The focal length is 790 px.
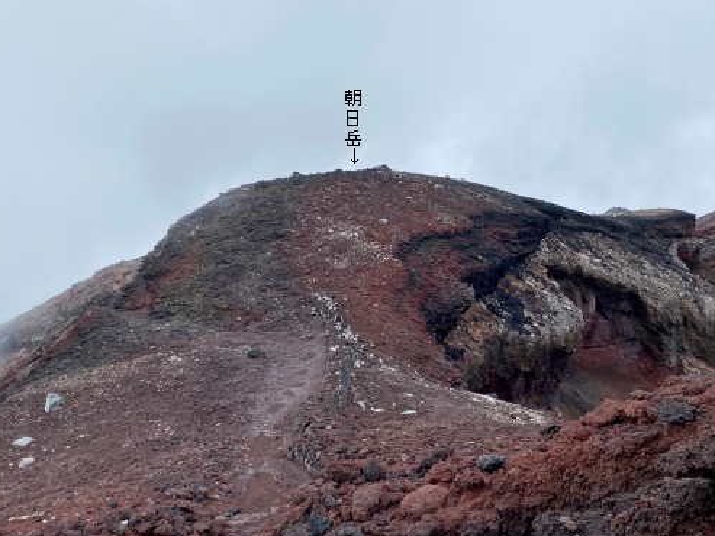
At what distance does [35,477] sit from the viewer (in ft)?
34.6

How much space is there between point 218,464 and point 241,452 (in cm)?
57

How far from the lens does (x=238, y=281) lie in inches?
736

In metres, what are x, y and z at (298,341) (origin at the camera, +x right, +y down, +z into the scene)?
(-1.15, 1.42, 15.38)

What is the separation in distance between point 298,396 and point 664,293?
15.2 m

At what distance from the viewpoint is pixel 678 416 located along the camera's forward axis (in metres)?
5.82

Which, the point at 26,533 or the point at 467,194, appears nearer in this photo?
the point at 26,533

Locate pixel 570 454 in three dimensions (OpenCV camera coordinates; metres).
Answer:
(1.62, 1.42, 5.93)

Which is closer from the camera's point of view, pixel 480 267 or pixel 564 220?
pixel 480 267

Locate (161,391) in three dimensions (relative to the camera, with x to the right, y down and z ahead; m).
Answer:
(-3.32, 2.11, 13.46)

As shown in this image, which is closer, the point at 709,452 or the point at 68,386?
the point at 709,452

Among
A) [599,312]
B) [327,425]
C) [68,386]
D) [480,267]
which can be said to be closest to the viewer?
[327,425]

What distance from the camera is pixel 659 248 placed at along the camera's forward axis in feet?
88.3

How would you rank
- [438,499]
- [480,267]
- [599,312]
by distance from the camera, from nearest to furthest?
[438,499]
[480,267]
[599,312]

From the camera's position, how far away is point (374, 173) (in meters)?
23.9

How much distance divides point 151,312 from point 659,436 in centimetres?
1446

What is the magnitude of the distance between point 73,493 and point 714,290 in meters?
22.2

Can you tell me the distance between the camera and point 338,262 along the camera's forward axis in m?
18.9

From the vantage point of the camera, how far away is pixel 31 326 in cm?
2643

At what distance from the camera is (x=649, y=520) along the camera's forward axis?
15.6 ft

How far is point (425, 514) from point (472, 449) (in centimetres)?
200

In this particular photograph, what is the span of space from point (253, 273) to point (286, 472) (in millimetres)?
9483

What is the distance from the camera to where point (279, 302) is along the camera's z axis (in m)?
17.4
